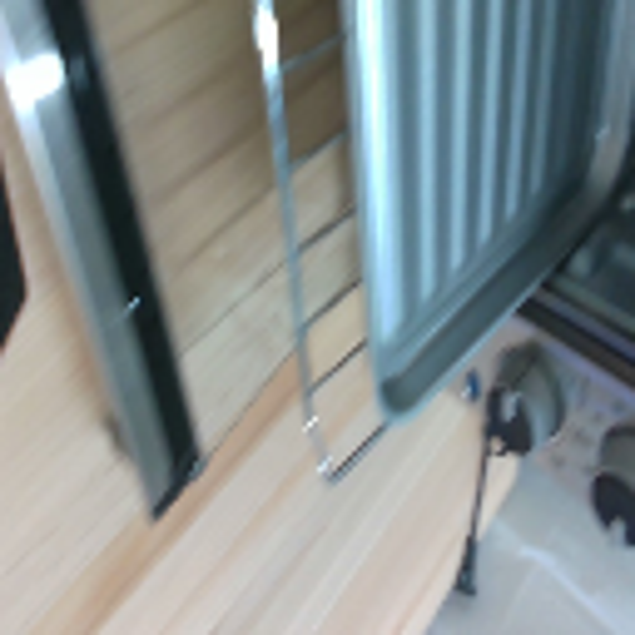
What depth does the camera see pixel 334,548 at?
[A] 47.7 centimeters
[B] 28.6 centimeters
[A] 47.7 centimeters
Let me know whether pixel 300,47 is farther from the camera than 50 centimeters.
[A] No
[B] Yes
[A] No
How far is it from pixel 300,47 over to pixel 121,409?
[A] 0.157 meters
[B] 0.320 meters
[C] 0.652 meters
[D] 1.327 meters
[A] 0.157 meters
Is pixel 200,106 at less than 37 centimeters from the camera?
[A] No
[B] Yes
[B] Yes
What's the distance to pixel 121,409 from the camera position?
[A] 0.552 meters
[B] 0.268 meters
[B] 0.268 meters
